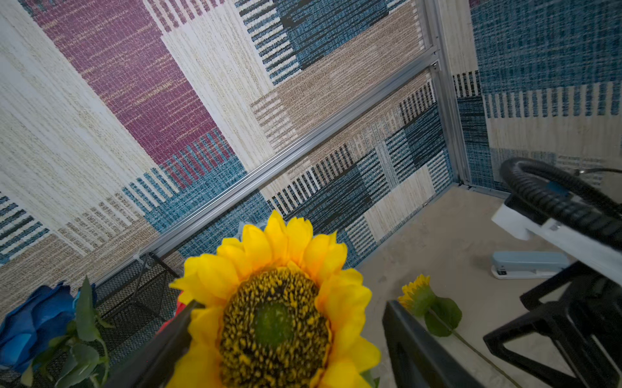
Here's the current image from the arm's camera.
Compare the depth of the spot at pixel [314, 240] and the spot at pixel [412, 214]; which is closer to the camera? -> The spot at pixel [314, 240].
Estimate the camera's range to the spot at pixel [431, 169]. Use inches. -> About 27.2 inches.
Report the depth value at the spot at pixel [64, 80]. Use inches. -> About 13.2 inches.
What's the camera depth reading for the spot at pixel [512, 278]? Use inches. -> About 16.8 inches.
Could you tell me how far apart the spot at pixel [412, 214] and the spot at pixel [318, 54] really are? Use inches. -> About 20.6 inches.
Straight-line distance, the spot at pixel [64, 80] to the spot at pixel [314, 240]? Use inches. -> About 18.6 inches.
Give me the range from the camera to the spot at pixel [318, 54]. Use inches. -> About 18.9 inches.
